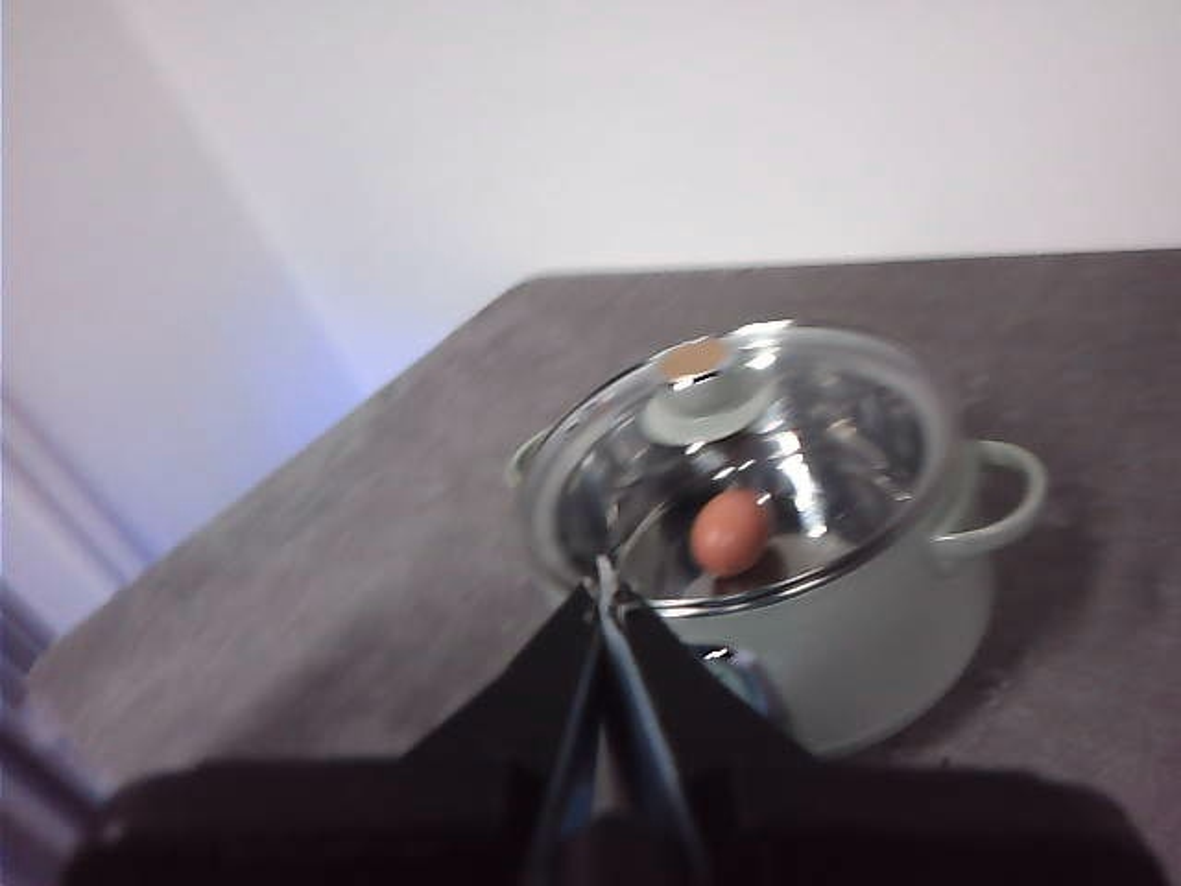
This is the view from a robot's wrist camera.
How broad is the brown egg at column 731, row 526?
about 4.4 centimetres

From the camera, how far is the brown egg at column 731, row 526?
about 47.4 centimetres

